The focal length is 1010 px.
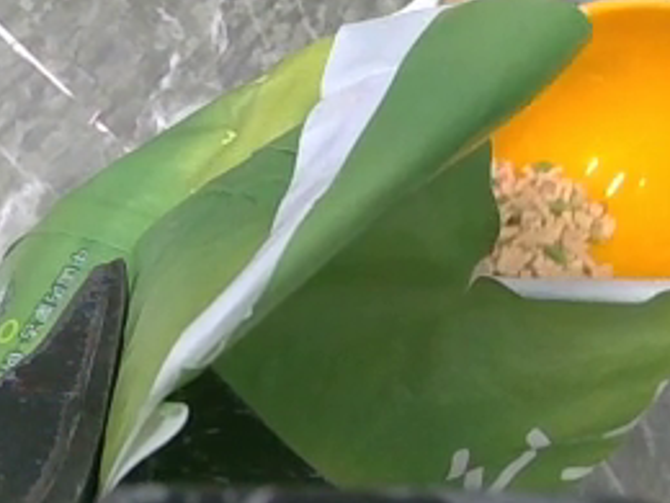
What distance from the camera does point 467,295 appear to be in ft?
0.560

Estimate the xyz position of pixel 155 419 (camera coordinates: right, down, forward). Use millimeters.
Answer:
(-16, 15, 91)

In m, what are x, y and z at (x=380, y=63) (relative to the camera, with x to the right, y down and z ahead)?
(0.005, -0.022, 0.118)

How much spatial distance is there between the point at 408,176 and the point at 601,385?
0.096 meters

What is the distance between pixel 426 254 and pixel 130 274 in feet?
0.159

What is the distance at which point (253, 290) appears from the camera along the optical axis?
100mm

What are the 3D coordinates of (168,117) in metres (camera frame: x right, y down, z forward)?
(-0.067, -0.054, 0.398)

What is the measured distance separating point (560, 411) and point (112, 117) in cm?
25.8

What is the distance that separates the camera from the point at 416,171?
0.360ft

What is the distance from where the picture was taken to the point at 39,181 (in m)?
0.389

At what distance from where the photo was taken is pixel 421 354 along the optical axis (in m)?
0.171

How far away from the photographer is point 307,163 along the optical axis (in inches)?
4.35

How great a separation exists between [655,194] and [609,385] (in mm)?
42

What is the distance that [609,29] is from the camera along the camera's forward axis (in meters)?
0.208

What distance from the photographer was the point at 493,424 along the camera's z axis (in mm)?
187

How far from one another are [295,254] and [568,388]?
100 mm

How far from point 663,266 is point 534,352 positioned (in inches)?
1.48

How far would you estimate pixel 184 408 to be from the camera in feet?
0.307
